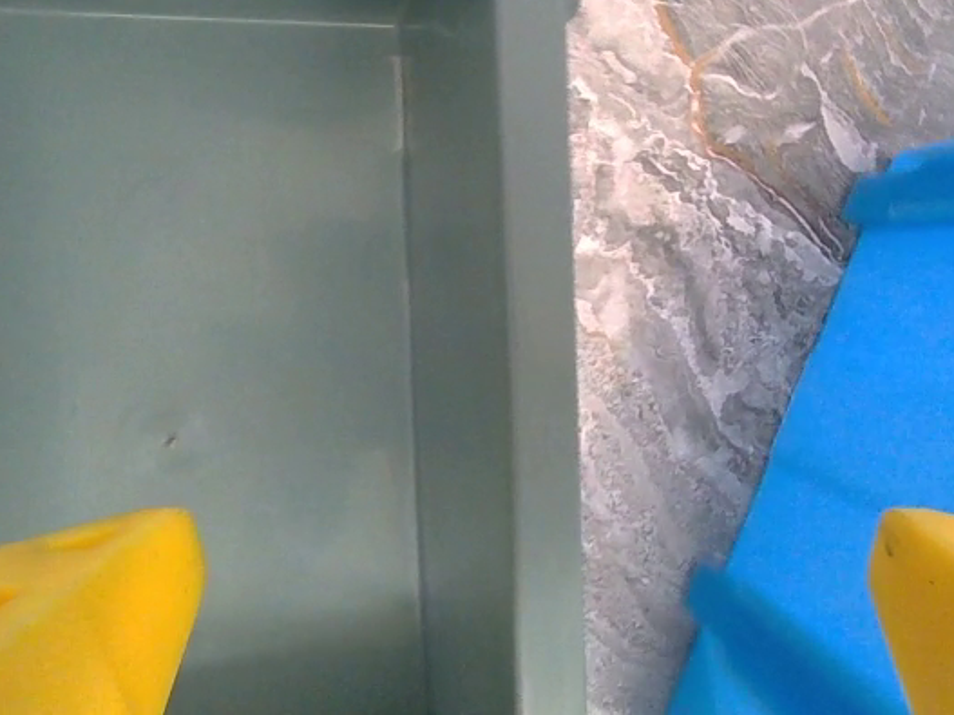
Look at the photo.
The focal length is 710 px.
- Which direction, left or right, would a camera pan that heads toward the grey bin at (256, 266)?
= left
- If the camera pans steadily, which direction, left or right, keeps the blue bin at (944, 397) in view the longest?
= right
